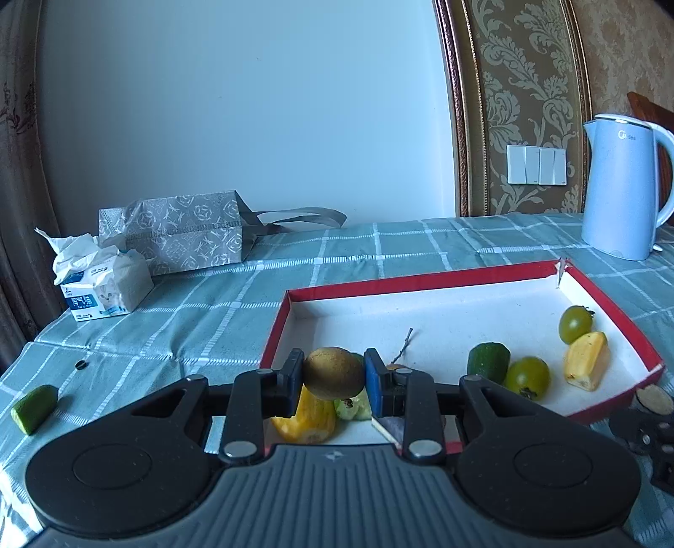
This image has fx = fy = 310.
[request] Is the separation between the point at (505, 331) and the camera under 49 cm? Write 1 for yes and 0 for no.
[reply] 1
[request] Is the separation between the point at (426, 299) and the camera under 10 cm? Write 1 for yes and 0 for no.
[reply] 0
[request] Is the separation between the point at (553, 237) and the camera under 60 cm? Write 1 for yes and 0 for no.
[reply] 1
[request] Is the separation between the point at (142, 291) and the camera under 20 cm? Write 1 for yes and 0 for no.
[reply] 0
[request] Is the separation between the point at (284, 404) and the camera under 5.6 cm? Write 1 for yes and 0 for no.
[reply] 0
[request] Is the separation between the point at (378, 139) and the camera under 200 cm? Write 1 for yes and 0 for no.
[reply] 1
